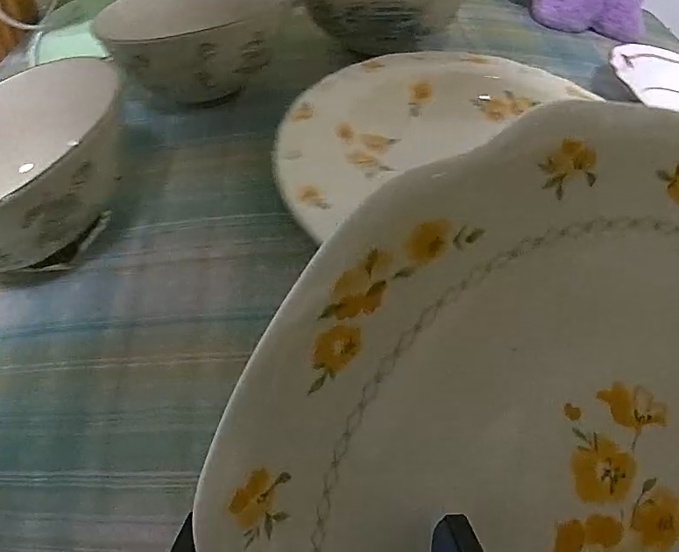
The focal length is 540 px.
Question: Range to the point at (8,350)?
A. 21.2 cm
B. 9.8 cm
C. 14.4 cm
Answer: A

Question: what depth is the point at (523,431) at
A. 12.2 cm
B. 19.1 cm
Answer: A

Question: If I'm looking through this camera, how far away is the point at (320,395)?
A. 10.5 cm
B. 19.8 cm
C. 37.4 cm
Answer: A

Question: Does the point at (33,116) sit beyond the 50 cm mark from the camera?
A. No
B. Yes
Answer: A

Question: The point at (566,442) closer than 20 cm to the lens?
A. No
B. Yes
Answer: B

